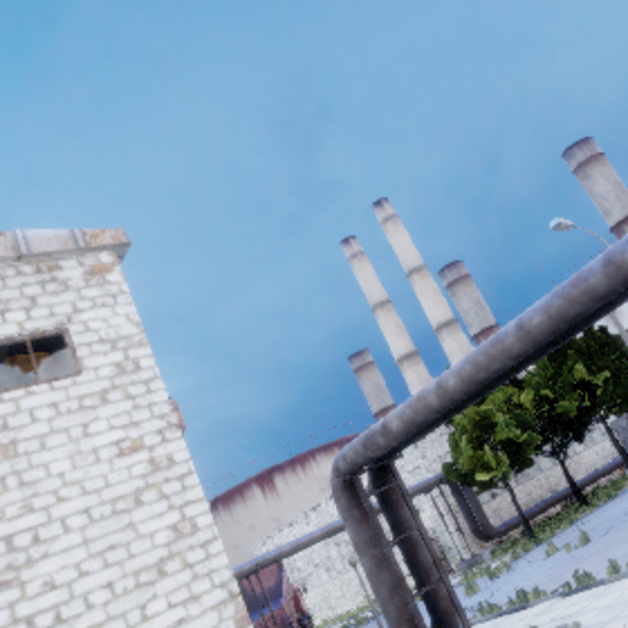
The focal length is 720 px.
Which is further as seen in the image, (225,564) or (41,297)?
(41,297)

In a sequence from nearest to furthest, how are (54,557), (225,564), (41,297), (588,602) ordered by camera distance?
(54,557) → (225,564) → (41,297) → (588,602)

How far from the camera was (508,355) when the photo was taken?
11.1 meters

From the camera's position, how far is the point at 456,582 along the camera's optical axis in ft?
127

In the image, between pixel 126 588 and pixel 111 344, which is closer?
pixel 126 588

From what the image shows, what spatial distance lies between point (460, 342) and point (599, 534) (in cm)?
4012

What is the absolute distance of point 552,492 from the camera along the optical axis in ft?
158

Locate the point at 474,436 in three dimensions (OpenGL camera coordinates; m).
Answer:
(8.95, -6.58, -39.45)

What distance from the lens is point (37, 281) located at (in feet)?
47.8

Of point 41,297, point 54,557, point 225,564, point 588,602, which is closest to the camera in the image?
point 54,557

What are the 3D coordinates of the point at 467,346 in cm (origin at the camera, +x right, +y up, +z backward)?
(1472, -287, -6710)

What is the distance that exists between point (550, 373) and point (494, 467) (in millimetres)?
8390

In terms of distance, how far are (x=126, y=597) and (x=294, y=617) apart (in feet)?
105

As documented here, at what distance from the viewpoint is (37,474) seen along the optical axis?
12912 millimetres

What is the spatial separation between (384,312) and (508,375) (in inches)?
2456

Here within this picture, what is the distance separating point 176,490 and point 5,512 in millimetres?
2825

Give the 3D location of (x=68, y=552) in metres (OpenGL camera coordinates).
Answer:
(-3.96, -3.86, -12.56)

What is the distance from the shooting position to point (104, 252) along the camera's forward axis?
15.6m

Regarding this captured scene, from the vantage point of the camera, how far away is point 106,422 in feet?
45.4

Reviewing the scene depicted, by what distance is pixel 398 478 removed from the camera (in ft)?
52.0

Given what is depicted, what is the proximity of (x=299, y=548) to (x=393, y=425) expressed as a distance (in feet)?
80.4

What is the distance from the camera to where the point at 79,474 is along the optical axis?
43.3ft

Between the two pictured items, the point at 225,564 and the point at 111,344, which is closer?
the point at 225,564
